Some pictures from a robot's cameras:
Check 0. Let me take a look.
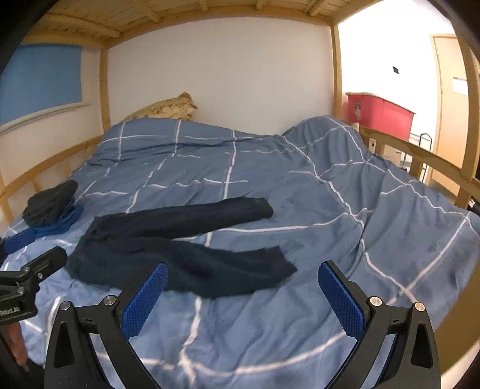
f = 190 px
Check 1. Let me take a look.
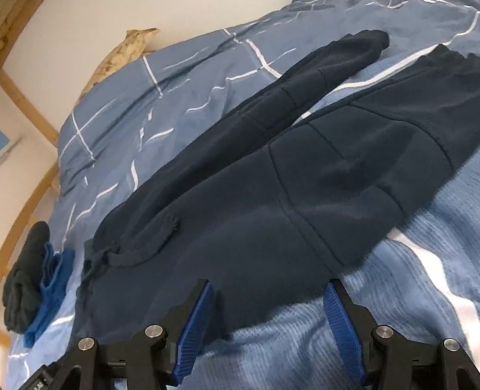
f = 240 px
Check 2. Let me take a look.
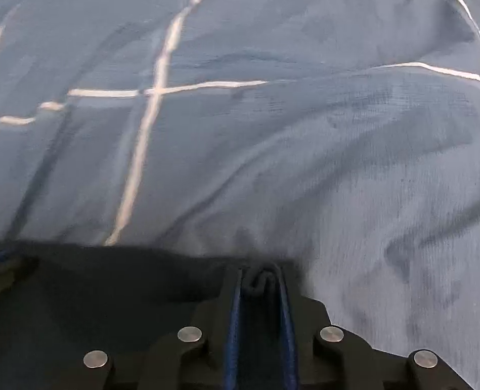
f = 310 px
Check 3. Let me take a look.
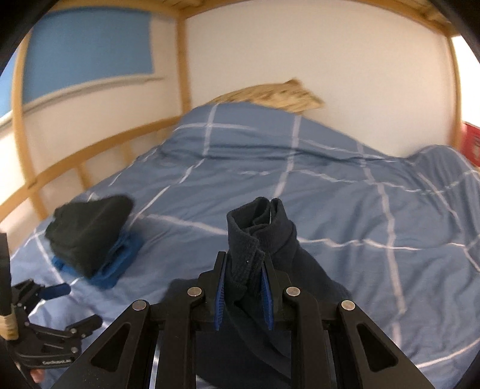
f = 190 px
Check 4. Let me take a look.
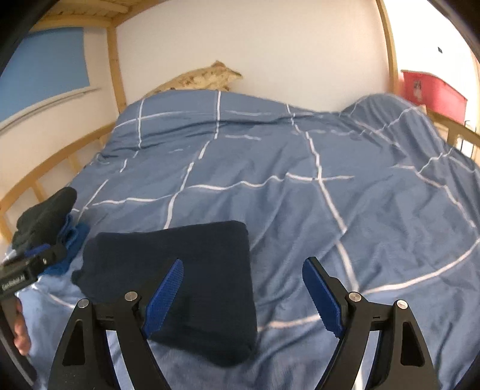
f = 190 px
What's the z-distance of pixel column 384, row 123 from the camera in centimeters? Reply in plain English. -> Seen from the camera, pixel column 384, row 123 lies at a depth of 55.0 centimeters.
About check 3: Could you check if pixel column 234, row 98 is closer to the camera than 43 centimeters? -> nope
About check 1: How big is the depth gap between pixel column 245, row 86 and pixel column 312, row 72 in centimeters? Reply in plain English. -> The front-to-back separation from pixel column 312, row 72 back to pixel column 245, row 86 is 16.5 centimeters.
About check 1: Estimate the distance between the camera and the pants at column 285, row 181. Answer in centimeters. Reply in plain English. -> The pants at column 285, row 181 sit 14.9 centimeters from the camera.
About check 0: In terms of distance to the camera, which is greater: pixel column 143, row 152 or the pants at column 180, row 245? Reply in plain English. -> Comparing how far pixel column 143, row 152 and the pants at column 180, row 245 are from the camera, the farther is pixel column 143, row 152.
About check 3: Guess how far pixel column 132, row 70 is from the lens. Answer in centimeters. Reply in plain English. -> From where the picture was taken, pixel column 132, row 70 is about 71.7 centimeters away.
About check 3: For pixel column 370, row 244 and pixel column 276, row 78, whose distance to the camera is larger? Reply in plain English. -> Ranking pixel column 370, row 244 and pixel column 276, row 78 by depth, the farther comes out as pixel column 276, row 78.
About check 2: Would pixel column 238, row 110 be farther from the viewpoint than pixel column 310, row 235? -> yep
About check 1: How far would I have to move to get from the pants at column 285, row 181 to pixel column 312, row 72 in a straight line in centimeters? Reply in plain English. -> The distance from the pants at column 285, row 181 to pixel column 312, row 72 is 14.9 centimeters.
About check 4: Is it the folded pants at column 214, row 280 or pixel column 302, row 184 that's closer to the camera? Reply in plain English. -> Out of the folded pants at column 214, row 280 and pixel column 302, row 184, closest to the camera is the folded pants at column 214, row 280.
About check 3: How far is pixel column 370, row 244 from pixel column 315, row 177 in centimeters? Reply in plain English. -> Straight-line distance, pixel column 370, row 244 to pixel column 315, row 177: 28.0 centimeters.
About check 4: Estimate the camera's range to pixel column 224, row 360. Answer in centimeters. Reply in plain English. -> Pixel column 224, row 360 lies at roughly 12.1 centimeters from the camera.
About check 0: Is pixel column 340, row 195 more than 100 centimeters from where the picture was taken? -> nope
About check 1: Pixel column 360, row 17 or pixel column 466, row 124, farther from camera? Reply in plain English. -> Seen from the camera, of pixel column 360, row 17 and pixel column 466, row 124 the further one is pixel column 360, row 17.
